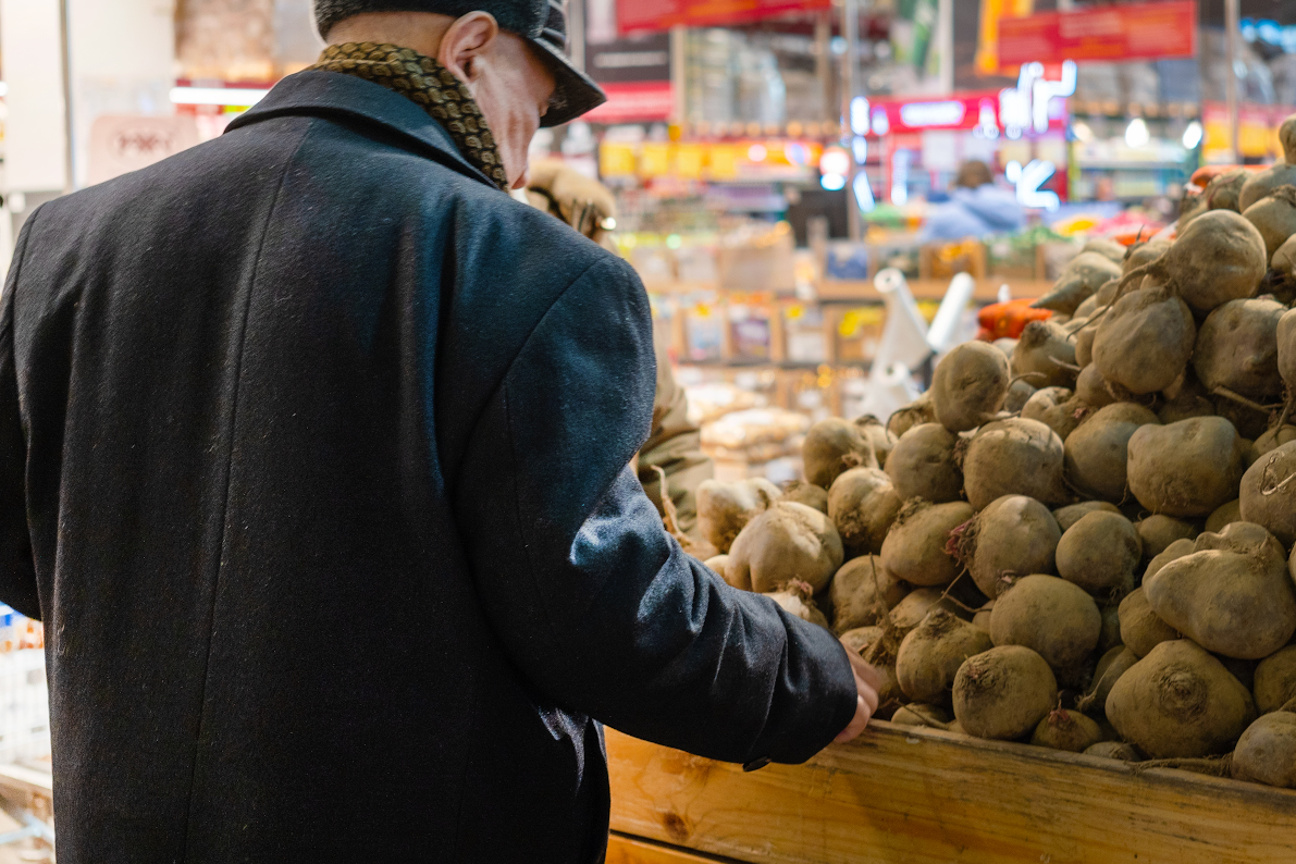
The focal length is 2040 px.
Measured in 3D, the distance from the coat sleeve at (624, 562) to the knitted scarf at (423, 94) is 1.7 ft.
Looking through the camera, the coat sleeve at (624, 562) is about 6.4 ft away.
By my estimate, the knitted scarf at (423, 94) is 6.7 ft from the camera.
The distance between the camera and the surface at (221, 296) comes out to 6.4 ft.
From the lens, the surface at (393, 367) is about 6.2 ft away.
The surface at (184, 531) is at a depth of 6.3 ft.
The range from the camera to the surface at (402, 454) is 6.2 ft.
